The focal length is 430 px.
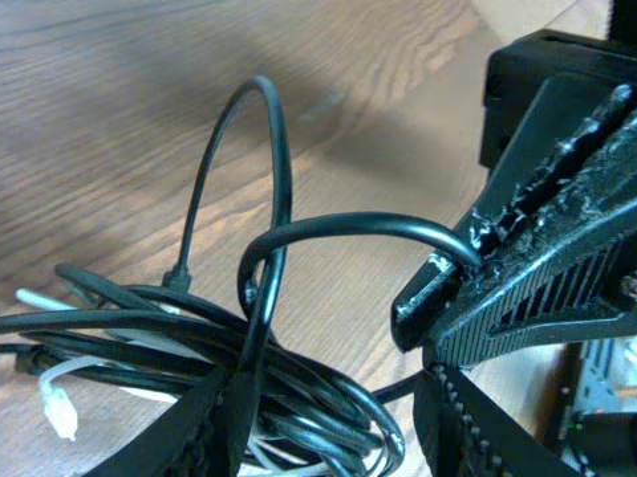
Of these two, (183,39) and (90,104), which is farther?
(183,39)

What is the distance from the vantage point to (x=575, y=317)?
4.21 inches

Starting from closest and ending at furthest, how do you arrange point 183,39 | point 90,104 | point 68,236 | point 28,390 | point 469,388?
1. point 469,388
2. point 28,390
3. point 68,236
4. point 90,104
5. point 183,39

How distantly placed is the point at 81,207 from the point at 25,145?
5.5 cm

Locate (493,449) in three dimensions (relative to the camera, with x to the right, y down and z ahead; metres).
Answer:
(0.025, 0.031, 0.061)

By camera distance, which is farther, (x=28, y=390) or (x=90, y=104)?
(x=90, y=104)

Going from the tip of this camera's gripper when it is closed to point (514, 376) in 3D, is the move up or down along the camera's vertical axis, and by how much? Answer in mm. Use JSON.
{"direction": "down", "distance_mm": 123}

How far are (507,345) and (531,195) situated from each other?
3.5cm

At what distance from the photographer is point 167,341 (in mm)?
126

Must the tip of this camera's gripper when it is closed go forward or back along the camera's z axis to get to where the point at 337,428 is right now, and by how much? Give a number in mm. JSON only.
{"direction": "forward", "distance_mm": 20}

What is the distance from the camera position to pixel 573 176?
0.305ft

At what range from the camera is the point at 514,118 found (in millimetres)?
132

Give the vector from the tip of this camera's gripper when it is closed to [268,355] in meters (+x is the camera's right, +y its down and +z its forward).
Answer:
(-0.016, -0.003, 0.017)

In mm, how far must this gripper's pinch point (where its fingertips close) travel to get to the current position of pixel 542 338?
54

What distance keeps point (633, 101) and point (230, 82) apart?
1.216 ft

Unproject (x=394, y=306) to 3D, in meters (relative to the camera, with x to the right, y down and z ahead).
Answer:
(0.017, 0.015, 0.093)

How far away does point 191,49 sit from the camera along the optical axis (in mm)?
403

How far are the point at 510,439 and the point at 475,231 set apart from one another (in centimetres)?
4.5

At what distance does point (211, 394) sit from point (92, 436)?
230 mm

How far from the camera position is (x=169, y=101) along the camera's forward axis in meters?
0.370

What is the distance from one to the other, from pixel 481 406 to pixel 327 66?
481mm

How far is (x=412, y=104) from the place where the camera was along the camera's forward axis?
22.13 inches

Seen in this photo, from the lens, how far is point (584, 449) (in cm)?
43.0

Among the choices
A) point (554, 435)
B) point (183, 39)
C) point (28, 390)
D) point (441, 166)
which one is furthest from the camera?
point (441, 166)

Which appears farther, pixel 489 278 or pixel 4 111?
pixel 4 111

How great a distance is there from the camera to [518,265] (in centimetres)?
8.7

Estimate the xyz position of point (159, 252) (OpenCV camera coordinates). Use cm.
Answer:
(-11.6, 1.0, 32.0)
